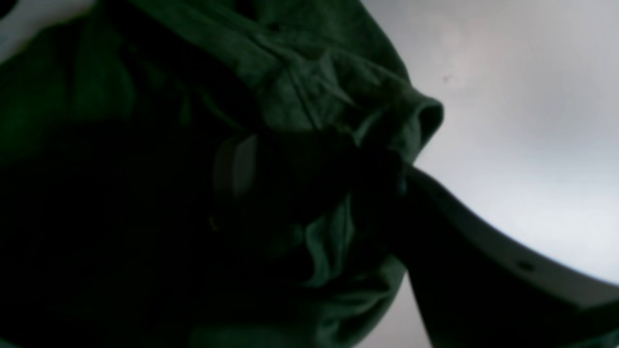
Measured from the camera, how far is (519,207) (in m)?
0.185

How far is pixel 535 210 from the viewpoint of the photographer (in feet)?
0.613

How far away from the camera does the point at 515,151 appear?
0.185 m

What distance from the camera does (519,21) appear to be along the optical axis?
0.607ft

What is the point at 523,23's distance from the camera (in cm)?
18.5

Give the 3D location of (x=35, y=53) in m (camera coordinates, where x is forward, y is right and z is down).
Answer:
(0.126, -0.133, -0.058)

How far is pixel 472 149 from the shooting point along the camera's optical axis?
0.594 ft

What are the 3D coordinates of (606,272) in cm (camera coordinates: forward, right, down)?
(19.6, 22.4, 7.4)

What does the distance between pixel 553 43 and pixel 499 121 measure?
72 mm

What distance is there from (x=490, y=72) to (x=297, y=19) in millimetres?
138

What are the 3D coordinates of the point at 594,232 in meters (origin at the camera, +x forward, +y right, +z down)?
(0.193, 0.212, 0.043)

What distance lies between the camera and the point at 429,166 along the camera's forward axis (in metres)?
0.177

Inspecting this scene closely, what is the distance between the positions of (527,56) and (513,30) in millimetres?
21

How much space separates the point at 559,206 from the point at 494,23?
13.8 centimetres

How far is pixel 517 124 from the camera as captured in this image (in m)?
0.185

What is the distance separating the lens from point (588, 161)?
0.630 feet

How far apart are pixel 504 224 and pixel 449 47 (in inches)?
5.06
